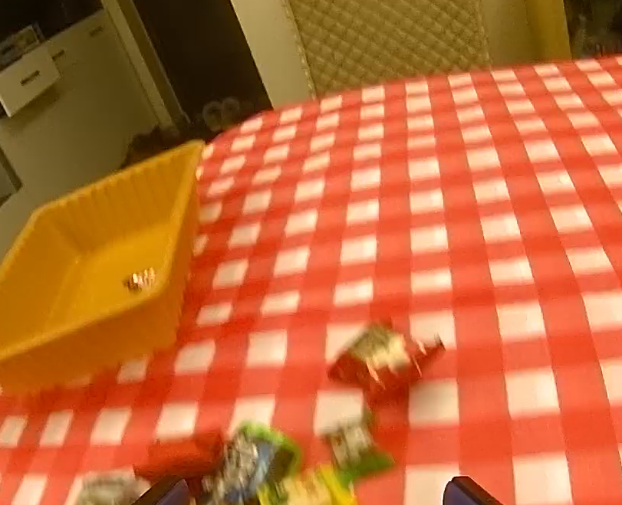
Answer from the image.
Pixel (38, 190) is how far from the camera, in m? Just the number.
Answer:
2.35
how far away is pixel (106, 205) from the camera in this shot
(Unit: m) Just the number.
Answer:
0.60
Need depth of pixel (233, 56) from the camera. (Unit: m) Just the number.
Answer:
3.22
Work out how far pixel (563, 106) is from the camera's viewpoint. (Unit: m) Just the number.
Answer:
0.56
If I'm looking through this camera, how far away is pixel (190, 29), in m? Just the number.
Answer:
3.18
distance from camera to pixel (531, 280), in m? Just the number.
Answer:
0.36
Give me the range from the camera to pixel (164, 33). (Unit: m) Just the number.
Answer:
3.21
